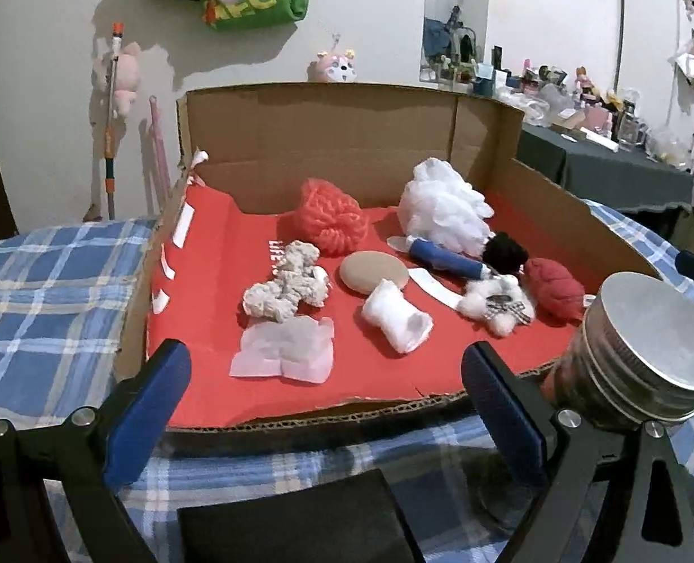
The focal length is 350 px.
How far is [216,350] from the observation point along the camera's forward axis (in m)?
0.195

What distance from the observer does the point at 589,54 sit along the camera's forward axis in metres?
1.178

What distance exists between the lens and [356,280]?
261mm

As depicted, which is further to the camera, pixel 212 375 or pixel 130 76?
pixel 130 76

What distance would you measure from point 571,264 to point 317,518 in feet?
1.021

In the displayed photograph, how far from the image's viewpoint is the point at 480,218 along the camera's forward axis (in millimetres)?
310

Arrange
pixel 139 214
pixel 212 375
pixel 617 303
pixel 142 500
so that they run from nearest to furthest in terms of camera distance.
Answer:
pixel 617 303, pixel 142 500, pixel 212 375, pixel 139 214

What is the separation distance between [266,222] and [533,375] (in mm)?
279

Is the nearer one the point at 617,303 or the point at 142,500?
the point at 617,303

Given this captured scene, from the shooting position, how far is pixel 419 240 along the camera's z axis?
29.6 cm

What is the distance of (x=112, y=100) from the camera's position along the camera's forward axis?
2.590 feet

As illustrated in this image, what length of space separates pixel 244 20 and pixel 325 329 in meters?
0.998

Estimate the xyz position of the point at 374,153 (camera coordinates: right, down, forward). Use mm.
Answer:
(29, -133, 346)

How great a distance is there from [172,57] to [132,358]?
1154 millimetres

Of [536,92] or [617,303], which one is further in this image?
[536,92]

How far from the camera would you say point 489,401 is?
94mm

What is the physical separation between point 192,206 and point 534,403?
289 mm

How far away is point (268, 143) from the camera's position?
31.3cm

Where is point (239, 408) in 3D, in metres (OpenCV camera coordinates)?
(-0.056, 0.069, 0.172)

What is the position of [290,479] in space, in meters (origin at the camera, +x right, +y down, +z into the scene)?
(-0.026, 0.098, 0.149)

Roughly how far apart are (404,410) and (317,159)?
0.856 feet

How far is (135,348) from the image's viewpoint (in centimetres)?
13.3

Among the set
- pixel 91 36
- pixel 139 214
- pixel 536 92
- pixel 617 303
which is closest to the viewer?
pixel 617 303
